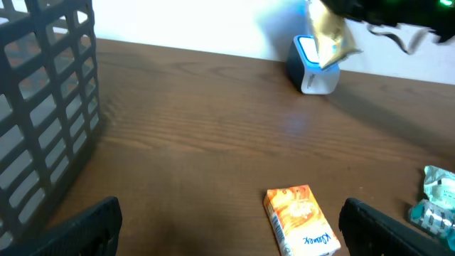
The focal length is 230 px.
In this wrist-cam shot, is the pale green plastic packet near (439, 178) on the left or the right side of the fingers? right
Relative to the gripper, is the small orange carton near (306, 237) on the left? no
fingertips to the pale green plastic packet near (439, 178), forward component along the tool axis only (inches)? No need to be exact. Don't use digits. seven inches
In this wrist-cam shot, should you move up or down to point straight at the small orange carton? down
